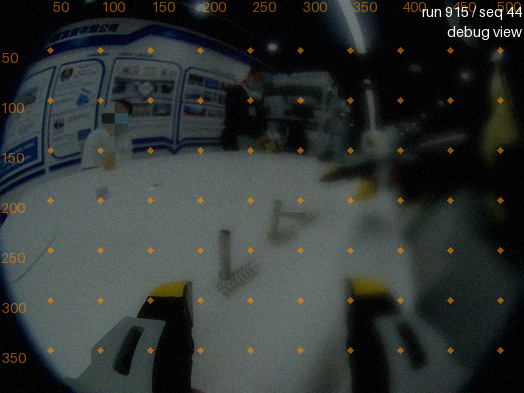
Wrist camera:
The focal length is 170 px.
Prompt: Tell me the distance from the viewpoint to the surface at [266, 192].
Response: 468mm.

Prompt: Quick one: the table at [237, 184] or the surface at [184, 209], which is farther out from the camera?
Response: The table at [237, 184].

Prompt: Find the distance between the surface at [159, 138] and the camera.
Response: 1781mm.

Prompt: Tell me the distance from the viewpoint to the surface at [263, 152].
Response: 1508mm.

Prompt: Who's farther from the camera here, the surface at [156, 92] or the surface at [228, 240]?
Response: The surface at [156, 92].

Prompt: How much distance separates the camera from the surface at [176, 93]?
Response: 1695mm.

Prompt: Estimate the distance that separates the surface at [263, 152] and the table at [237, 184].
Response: 1078mm.

